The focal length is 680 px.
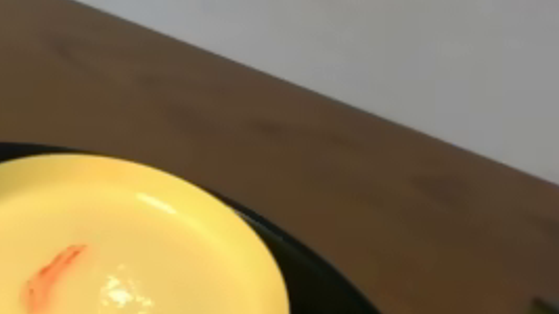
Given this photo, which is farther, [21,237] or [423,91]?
[423,91]

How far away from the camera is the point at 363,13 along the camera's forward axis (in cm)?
59.0

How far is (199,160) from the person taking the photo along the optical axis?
0.474 meters

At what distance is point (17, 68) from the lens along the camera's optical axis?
50.3cm

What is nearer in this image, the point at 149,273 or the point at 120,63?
the point at 149,273

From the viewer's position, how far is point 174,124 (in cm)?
50.6

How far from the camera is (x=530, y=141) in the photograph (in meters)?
0.621

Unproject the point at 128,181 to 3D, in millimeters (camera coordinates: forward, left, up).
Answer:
(387, 88, -14)

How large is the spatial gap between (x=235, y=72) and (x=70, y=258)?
0.313 metres

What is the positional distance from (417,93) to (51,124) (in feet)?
1.044

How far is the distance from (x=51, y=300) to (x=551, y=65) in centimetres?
44.9

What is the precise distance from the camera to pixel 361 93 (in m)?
0.621

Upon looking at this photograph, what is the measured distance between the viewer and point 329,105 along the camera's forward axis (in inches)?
24.32

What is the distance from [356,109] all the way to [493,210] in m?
0.143

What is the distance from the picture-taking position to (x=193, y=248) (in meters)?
0.377

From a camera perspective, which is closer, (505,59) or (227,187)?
(227,187)

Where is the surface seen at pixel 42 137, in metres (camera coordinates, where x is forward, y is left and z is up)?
(0.438, 0.159, 0.013)

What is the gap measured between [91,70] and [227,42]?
144 mm

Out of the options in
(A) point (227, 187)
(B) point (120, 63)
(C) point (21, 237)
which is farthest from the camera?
(B) point (120, 63)

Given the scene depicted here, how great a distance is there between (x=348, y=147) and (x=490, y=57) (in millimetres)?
141

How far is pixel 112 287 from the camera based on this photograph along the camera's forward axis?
337mm

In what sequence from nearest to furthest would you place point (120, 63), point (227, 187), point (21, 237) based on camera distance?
1. point (21, 237)
2. point (227, 187)
3. point (120, 63)

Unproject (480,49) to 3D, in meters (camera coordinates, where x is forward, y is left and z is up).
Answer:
(0.588, -0.161, 0.089)
